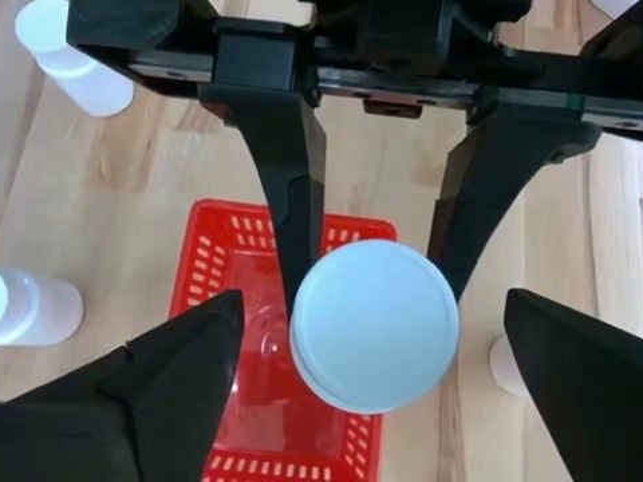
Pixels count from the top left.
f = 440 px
the cap at pixel (375, 320) aperture needed ... 3.5 cm
the cap at pixel (375, 320) depth ... 9.1 cm
depth reading for the basket ... 26.1 cm
